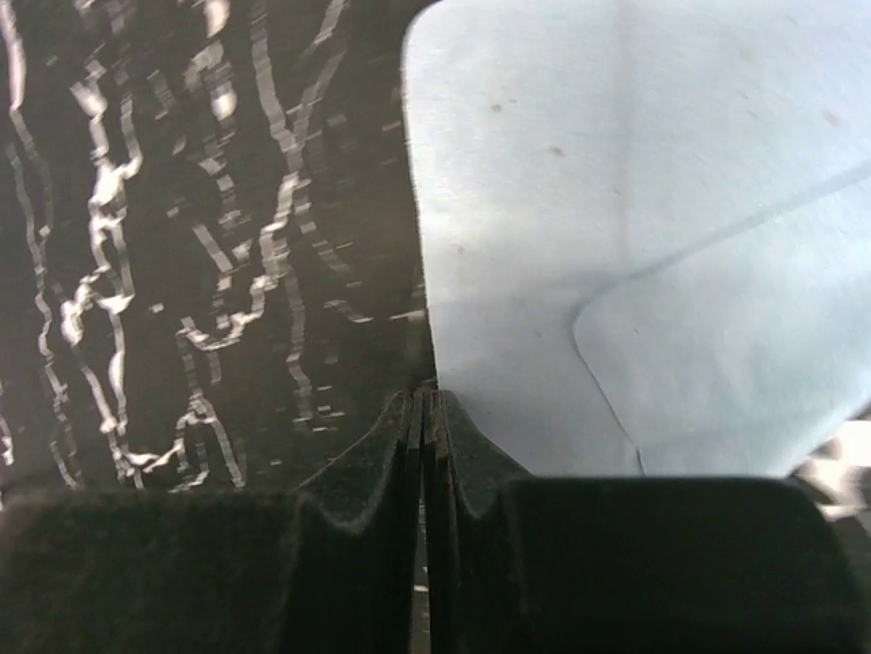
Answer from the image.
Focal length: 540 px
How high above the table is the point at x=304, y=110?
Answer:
~0.000 m
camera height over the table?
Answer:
~0.122 m
